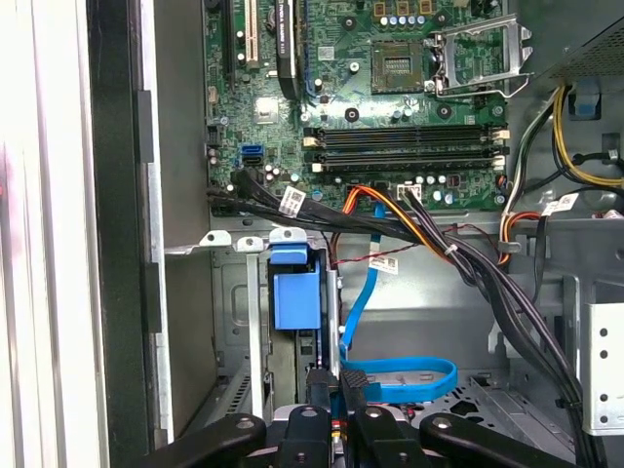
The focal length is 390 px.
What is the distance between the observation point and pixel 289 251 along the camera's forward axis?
17.7 cm

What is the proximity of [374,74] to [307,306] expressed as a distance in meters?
0.220

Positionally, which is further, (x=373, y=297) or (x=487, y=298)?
(x=373, y=297)

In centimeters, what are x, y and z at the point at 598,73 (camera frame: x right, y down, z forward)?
(21.0, -12.1, 27.8)

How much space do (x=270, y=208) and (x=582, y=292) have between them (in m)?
0.200

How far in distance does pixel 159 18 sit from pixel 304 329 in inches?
7.39

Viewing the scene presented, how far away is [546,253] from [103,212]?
0.268m

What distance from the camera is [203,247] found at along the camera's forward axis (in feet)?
0.605

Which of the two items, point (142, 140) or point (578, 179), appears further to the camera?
point (578, 179)

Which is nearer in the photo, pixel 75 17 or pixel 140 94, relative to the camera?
pixel 140 94

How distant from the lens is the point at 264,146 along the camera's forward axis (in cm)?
32.0

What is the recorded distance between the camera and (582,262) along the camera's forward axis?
22.8cm

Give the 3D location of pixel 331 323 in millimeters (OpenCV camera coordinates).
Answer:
(10, 42, 193)

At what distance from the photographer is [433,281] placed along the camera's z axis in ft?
1.114

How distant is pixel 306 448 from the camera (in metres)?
0.092

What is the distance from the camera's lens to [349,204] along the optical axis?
282mm

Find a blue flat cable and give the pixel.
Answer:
[402,393]

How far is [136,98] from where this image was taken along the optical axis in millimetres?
169
